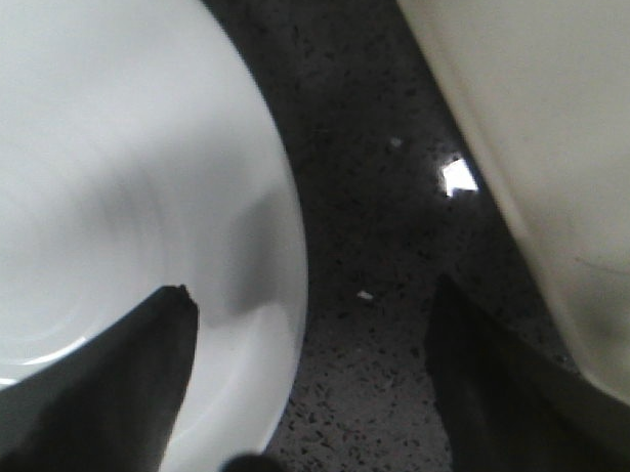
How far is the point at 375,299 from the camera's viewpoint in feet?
0.427

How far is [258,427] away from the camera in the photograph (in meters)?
0.137

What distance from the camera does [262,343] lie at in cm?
13.2

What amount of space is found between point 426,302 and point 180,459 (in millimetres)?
81

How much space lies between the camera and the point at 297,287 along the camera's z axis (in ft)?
0.426

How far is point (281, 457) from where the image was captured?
146mm

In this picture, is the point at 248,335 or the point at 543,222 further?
the point at 248,335

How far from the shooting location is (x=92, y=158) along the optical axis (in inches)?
4.95

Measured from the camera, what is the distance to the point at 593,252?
0.117m

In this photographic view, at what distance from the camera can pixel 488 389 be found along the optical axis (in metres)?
0.094

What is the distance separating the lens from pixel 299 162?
0.123m

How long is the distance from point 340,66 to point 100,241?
0.248 ft

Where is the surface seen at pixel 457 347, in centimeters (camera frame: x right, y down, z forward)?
(3.0, 2.3, 10.6)

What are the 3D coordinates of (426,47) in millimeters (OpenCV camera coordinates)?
(24, -41, 109)

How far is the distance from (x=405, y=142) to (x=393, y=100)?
0.40 inches

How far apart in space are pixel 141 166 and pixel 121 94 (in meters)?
0.018

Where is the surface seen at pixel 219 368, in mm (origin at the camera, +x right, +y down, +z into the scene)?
(-25, 35, 136)

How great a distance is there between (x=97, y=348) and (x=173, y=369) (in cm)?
2.4

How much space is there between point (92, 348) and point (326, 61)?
78 millimetres
